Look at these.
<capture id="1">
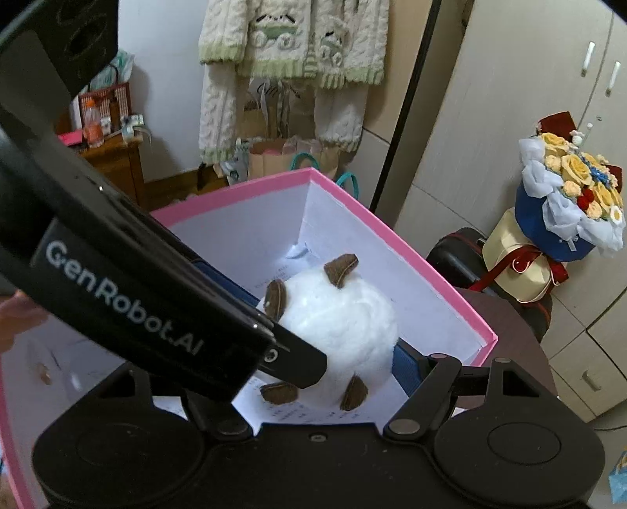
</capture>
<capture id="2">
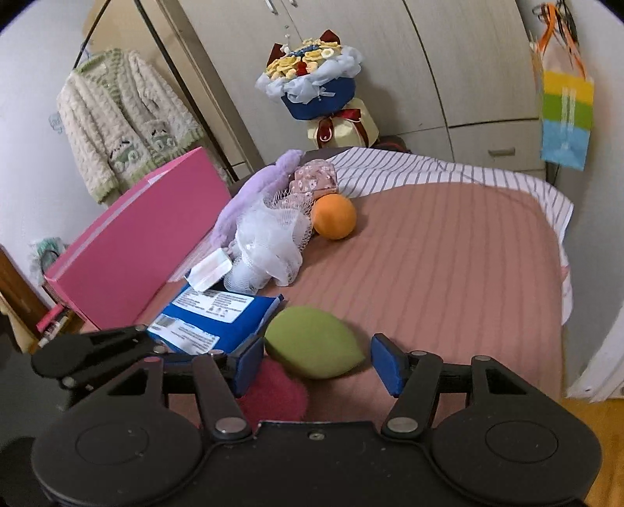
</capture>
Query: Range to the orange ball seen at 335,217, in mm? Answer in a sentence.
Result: The camera sees the orange ball seen at 335,217 at a depth of 241 mm.
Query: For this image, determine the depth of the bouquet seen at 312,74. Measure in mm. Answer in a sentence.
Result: Seen from the camera, the bouquet seen at 312,74 lies at a depth of 565 mm.
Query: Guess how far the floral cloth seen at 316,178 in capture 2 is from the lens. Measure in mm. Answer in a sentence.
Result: From where the picture was taken, the floral cloth seen at 316,178 in capture 2 is about 250 mm away.
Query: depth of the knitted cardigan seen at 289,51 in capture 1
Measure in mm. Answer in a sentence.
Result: The camera sees the knitted cardigan seen at 289,51 in capture 1 at a depth of 602 mm.
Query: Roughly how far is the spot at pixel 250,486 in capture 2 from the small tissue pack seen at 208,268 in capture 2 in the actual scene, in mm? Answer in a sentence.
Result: The small tissue pack seen at 208,268 in capture 2 lies at a distance from the spot at pixel 250,486 in capture 2 of about 217 mm.
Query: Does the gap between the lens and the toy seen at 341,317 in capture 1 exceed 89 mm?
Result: yes
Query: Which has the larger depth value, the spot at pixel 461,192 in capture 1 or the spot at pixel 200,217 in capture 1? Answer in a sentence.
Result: Of the pair the spot at pixel 461,192 in capture 1 and the spot at pixel 200,217 in capture 1, the one farther out is the spot at pixel 461,192 in capture 1.
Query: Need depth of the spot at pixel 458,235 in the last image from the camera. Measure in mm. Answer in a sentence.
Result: The spot at pixel 458,235 in the last image appears at a camera distance of 210 mm.
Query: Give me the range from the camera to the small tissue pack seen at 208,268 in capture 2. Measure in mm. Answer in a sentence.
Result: From where the picture was taken, the small tissue pack seen at 208,268 in capture 2 is about 237 mm away.
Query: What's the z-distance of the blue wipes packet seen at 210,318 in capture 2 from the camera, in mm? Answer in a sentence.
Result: The estimated depth of the blue wipes packet seen at 210,318 in capture 2 from the camera is 222 mm.
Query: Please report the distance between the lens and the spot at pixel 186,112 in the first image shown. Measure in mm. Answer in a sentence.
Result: The distance from the camera to the spot at pixel 186,112 in the first image shown is 1130 mm.
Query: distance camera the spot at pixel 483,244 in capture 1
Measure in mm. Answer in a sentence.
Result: The spot at pixel 483,244 in capture 1 lies at roughly 635 mm from the camera.
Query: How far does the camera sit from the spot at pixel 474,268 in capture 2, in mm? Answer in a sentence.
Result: Along the camera's viewing axis, the spot at pixel 474,268 in capture 2 is 181 mm out.
